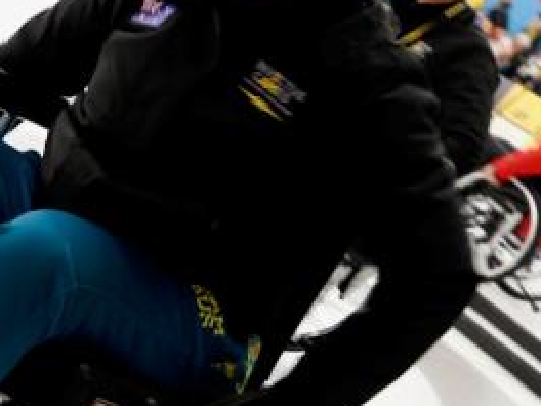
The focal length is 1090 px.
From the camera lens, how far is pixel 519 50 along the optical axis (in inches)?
582

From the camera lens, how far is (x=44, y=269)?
51.0 inches

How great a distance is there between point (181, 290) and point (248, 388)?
17cm

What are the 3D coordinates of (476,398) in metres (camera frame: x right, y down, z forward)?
(0.75, 0.73, 4.22)

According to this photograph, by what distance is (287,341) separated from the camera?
60.4 inches

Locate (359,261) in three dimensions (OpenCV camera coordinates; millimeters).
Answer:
(304, 207, 3926)

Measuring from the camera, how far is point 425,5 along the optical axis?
328cm

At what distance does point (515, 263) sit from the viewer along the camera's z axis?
5313 millimetres

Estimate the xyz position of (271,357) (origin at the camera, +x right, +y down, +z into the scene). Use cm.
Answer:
(0, 22, 153)

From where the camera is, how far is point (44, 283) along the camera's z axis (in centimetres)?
130

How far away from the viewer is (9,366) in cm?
132

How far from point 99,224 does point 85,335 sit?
0.15m

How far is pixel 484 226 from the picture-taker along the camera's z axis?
5.47 m

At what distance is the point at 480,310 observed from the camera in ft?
17.1
